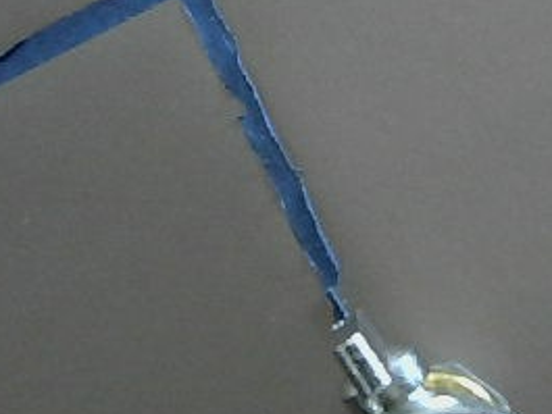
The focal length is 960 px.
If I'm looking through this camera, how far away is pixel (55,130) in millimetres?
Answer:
301 mm
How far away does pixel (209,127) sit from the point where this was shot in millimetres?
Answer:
294 mm
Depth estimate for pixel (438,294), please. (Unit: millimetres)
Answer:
281 mm
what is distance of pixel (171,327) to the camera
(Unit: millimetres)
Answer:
293 mm
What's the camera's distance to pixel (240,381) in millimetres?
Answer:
289 mm
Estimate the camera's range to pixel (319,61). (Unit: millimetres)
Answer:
289 mm
